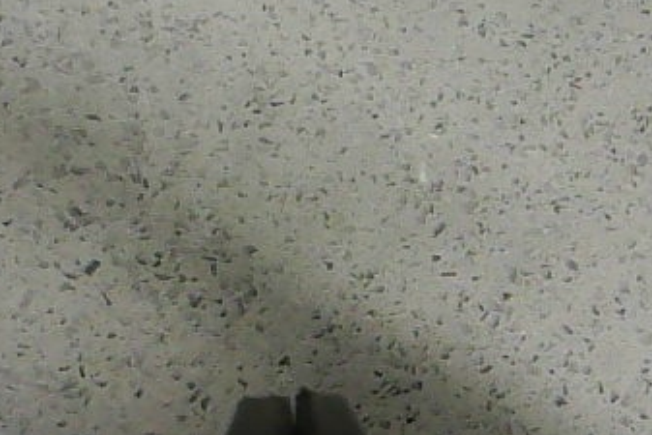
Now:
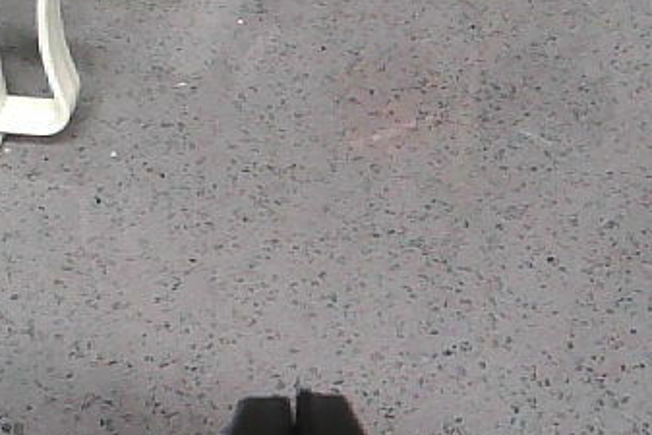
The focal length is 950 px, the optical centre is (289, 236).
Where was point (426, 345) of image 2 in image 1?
[635, 22]
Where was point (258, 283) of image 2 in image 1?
out of view
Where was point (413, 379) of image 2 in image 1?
[611, 54]
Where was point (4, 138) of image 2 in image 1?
out of view
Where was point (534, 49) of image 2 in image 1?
out of view
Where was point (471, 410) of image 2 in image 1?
out of view
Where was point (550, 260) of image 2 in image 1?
out of view
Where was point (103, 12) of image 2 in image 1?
out of view
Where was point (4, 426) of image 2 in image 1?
out of view
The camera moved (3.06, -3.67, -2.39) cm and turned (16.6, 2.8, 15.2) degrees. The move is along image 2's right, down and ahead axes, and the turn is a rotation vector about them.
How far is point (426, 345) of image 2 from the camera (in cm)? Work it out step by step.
Match in image 1: (635, 22)
Lens distortion: small
Without the rotation = (635, 22) rotated by (-16.6, -2.8, -15.2) degrees = (544, 226)
Shift in y = 226 - 345 = -119 px
Pixels from centre = 226 - 236 = -10 px
Depth = (focal length * move down - pixels from centre * move ahead) / shift = (950 * (-3.67) - (-10) * (-2.39)) / (-119) = (-3486.5 - 23.9) / (-119) = -3510.4 / (-119) = 29.5 cm
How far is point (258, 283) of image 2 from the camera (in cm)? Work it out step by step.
Match in image 1: out of view, so can't triangulate
Depth ≈ 31.7 cm
